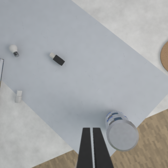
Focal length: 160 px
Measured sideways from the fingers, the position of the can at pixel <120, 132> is 5.6 centimeters right.
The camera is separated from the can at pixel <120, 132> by 26.1 centimeters.
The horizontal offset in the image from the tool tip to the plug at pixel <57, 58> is 7.4 centimeters left.
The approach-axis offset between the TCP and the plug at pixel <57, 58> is 27.7 centimeters.
